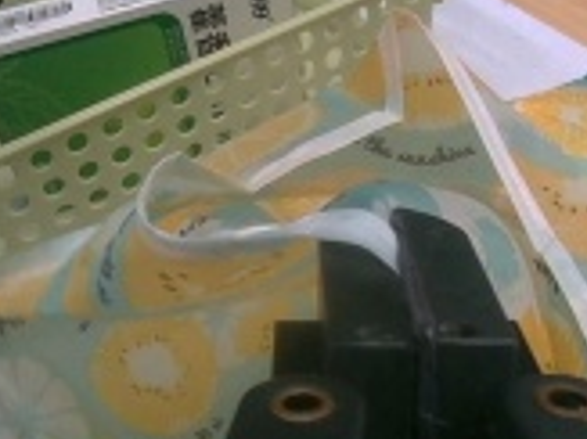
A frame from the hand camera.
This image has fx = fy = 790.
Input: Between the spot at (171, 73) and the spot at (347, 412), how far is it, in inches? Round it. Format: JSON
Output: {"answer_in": 10}
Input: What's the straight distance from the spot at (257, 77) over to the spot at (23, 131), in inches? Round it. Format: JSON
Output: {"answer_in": 4}
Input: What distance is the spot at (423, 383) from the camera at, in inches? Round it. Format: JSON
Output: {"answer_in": 3}
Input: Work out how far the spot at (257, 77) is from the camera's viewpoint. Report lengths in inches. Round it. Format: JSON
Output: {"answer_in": 13}
